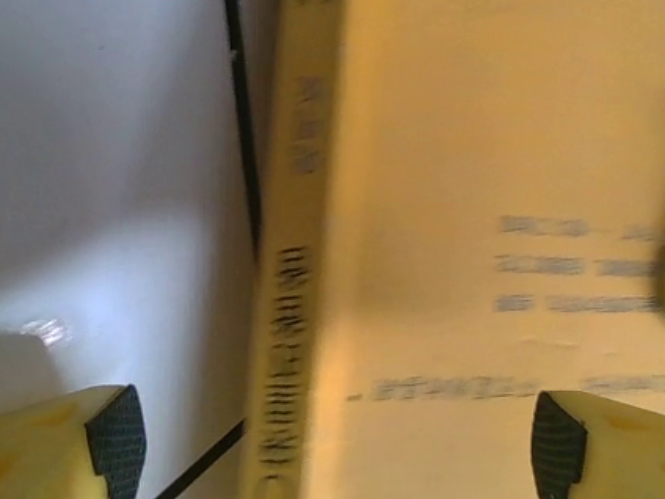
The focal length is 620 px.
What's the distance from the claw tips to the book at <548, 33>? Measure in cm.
roughly 8 cm
